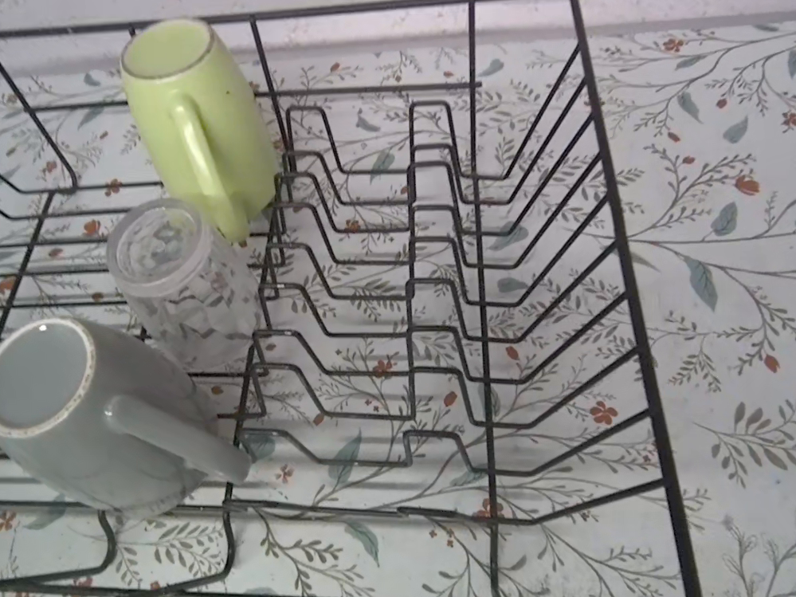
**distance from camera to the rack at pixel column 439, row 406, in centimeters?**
34.1 centimeters

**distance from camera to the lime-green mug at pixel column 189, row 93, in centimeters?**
31.1 centimeters

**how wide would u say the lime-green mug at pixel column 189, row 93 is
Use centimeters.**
7.4 centimeters

